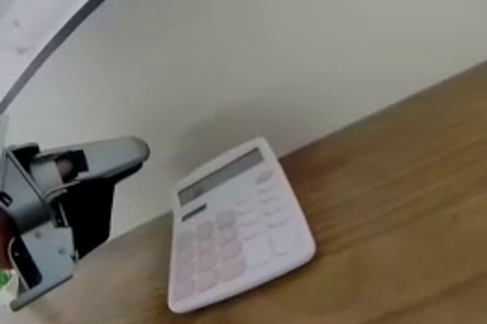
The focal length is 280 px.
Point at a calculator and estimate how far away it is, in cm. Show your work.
Location: (236, 223)
Opposite edges: (170, 251), (295, 195)
Span in the image = sqrt((295 - 170)**2 + (251 - 195)**2) = 137 px
True span ~ 12.1 cm
Depth = focal length * true span / span in the image = 280 * 12.1 / 137 = 24.7 cm
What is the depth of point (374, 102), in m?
0.269
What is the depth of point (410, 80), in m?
0.250
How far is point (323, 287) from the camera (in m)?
0.157
